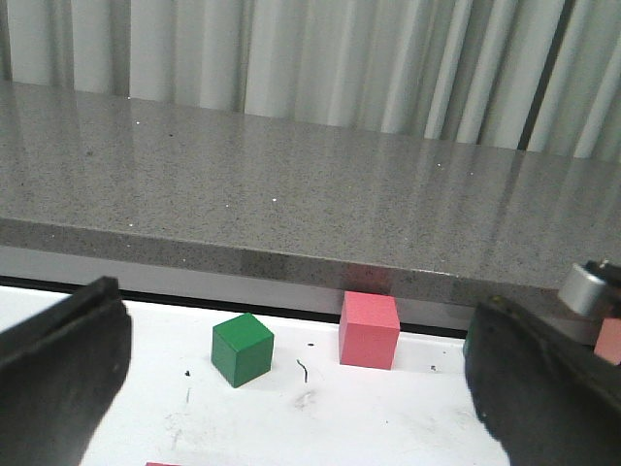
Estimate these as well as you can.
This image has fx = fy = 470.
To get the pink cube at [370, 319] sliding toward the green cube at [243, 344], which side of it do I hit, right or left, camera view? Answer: Right
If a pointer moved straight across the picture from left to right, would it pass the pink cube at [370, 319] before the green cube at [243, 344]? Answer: No
